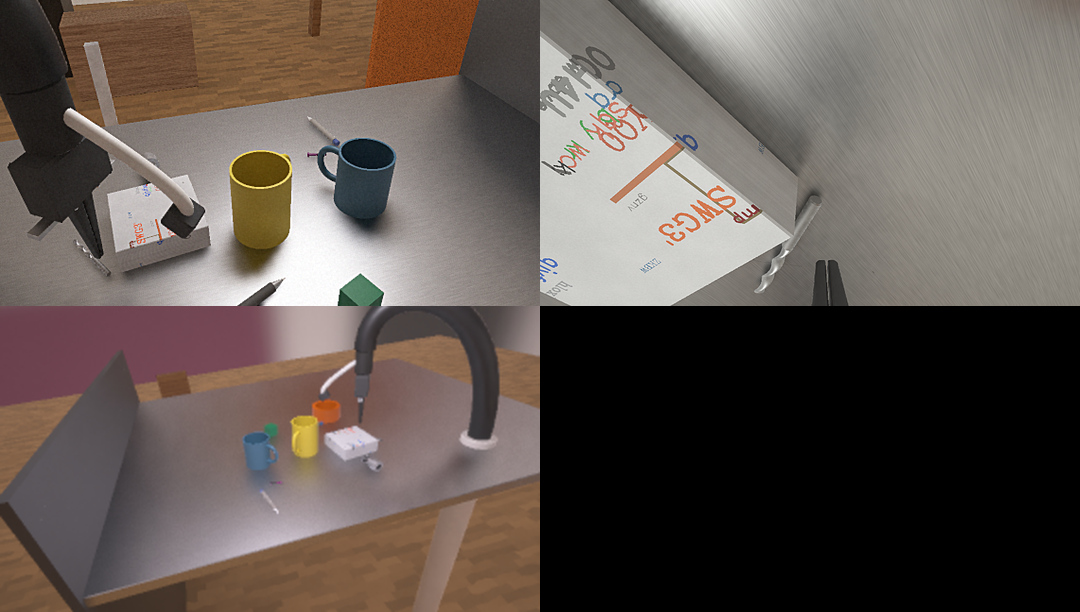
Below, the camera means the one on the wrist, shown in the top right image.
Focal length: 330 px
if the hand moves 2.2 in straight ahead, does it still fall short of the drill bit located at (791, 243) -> no
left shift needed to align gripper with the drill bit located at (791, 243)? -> yes
